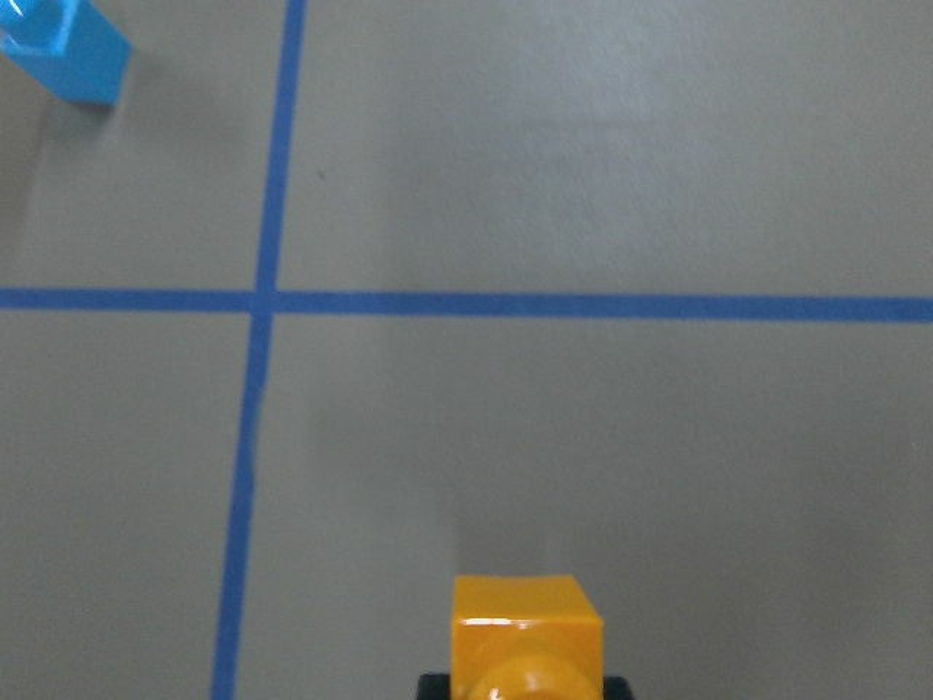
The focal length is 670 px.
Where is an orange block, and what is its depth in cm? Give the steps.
Pixel: (526, 633)
Edges: (452, 638), (601, 638)
Apparent size = 601 - 452 = 149 px
Physical size ≈ 3.7 cm
Depth = focal length × physical size / apparent size = 670 × 3.7 / 149 = 16.6 cm
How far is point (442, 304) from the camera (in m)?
0.280
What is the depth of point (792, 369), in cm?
25.8
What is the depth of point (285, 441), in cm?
27.7
